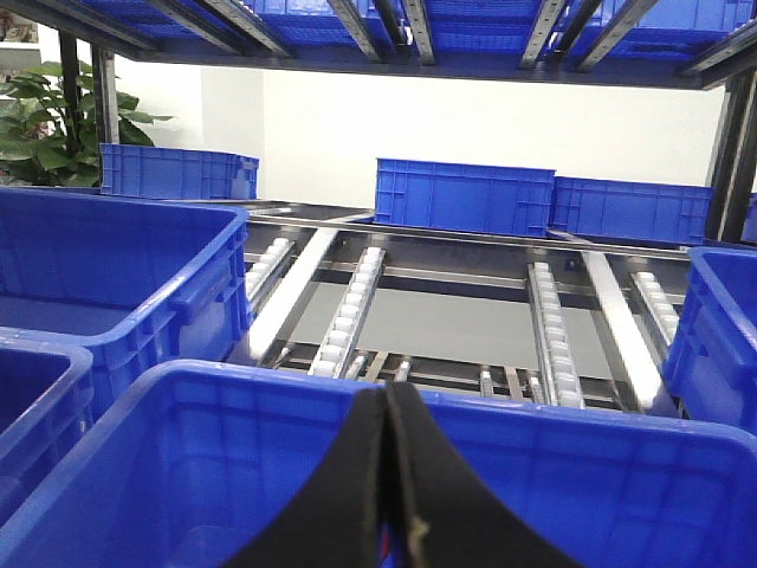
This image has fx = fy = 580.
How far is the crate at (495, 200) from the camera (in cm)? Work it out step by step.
Real size ≈ 42.2 cm
Edges: (376, 191), (549, 203)
Size in pixels = √((549 - 376)² + (203 - 191)²) = 173 px
Depth = focal length × real size / size in pixels = 580 × 42.2 / 173 = 141.5 cm
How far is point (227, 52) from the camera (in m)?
2.00
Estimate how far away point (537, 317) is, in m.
0.89
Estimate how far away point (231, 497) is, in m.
0.48
